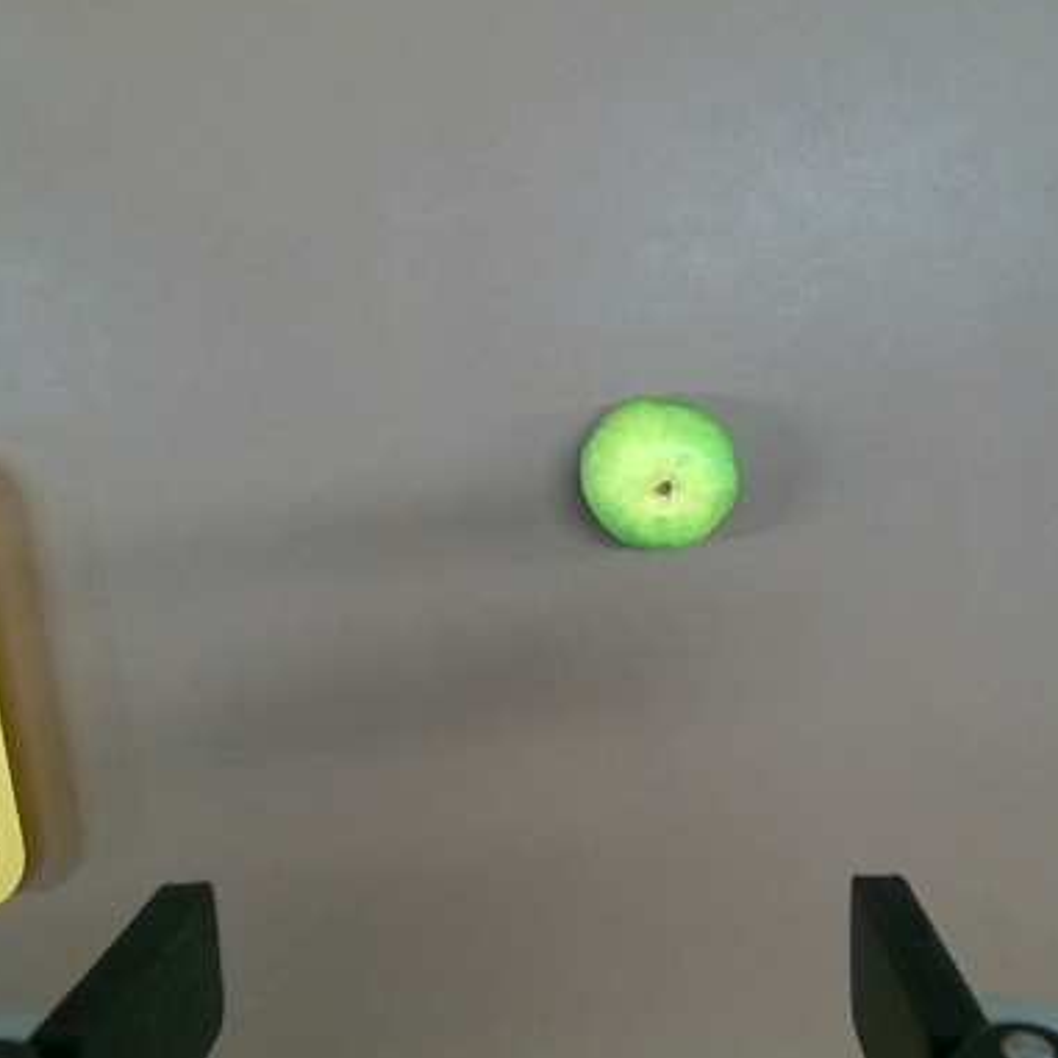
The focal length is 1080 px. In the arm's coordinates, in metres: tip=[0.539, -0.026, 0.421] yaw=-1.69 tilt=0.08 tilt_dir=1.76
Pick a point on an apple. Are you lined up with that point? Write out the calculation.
Apple: at (659, 476)
Spot straight below the gripper: (633, 527)
Error right in the picture ≈ 0.012 m
Error up in the picture ≈ 0.025 m
Picture right, in the arm's axes = (cos(yaw), sin(yaw)) = (cos(-1.69), sin(-1.69)) = (-0.119, -0.993)
Picture up, in the arm's axes = (-sin(yaw), cos(yaw)) = (0.993, -0.119)
Move = error right · picture right + error up · picture up = 0.012 · (-0.119, -0.993) + 0.025 · (0.993, -0.119) = (0.023, -0.015) m
Goal = tip + move = (0.539, -0.026) + (0.023, -0.015) = (0.562, -0.041) m
Distance to move = √(0.023² + (-0.015)²) = 0.027 m
Lined up (within 0.02 m)? 0.027 ≥ 0.02, so no
